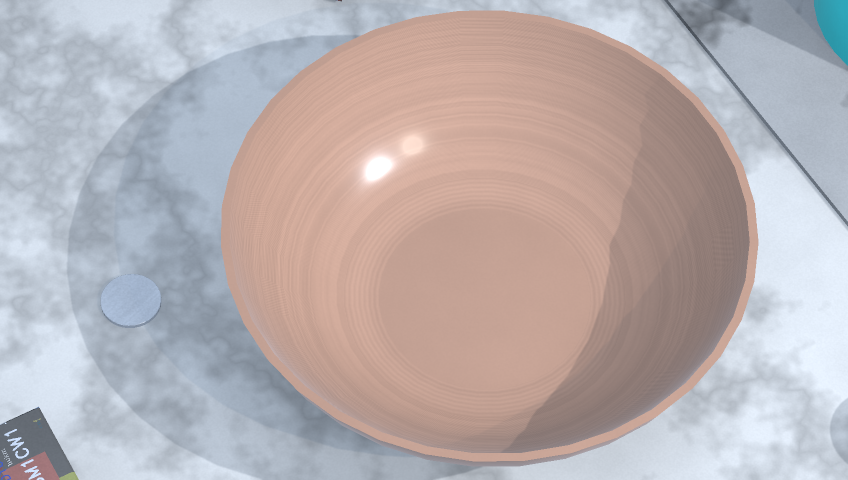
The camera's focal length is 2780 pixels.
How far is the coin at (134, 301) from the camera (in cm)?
97.3
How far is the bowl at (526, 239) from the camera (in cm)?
94.4
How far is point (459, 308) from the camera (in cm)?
98.3
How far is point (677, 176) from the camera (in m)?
0.985
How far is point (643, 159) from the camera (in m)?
0.994
